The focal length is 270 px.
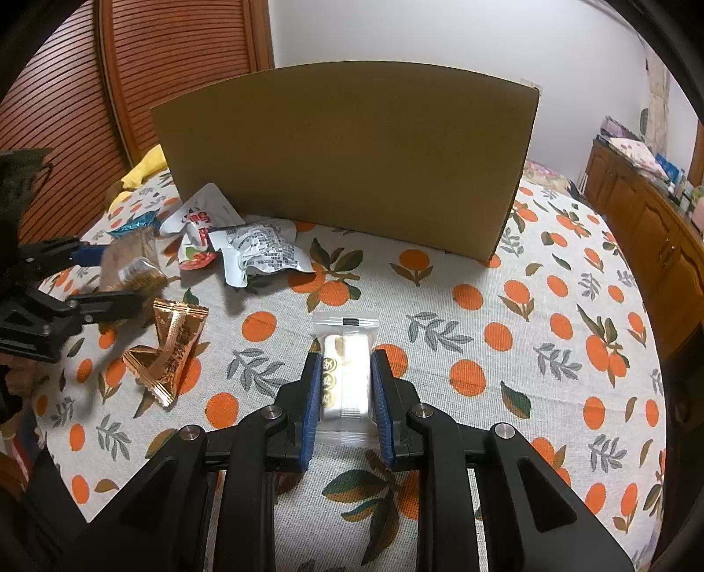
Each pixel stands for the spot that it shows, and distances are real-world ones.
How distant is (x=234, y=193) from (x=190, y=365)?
15.2cm

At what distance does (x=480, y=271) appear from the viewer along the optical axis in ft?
0.55

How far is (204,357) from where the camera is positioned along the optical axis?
0.439 feet

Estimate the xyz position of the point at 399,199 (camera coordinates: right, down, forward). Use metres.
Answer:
(0.035, -0.059, 0.164)

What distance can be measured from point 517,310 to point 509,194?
71 millimetres

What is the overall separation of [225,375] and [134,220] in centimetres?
20.3

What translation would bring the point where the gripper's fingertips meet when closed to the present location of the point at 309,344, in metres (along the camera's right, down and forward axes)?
(-0.019, -0.009, 0.009)

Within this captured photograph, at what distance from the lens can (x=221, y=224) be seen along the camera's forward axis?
0.20 metres

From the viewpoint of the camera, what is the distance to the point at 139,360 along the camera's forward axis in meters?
0.11

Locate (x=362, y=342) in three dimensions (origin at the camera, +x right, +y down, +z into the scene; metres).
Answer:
(0.008, 0.024, 0.125)

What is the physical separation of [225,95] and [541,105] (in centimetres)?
213.1

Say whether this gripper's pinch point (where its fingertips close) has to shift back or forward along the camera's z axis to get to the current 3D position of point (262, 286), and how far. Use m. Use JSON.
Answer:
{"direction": "forward", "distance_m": 0.039}

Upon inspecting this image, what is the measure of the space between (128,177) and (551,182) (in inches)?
61.11

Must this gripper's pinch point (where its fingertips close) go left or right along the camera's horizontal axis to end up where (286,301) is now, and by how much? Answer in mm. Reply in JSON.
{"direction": "left", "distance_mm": 36}

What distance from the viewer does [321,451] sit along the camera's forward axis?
101 mm

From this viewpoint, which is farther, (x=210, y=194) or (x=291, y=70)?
(x=210, y=194)

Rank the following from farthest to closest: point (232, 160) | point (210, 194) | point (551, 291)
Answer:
point (210, 194), point (232, 160), point (551, 291)

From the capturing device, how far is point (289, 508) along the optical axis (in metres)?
0.08

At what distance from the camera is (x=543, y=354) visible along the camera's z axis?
12.2 cm

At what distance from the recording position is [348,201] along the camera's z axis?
180 millimetres

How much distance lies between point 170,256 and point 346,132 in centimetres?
17.3

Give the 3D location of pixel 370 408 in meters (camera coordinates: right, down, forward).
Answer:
(0.011, 0.048, 0.104)

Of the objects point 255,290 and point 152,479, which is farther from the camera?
point 255,290

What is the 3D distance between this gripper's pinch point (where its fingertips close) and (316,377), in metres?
0.03

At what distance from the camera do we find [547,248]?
183 millimetres

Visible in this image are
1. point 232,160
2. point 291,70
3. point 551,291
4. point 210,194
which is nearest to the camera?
point 291,70
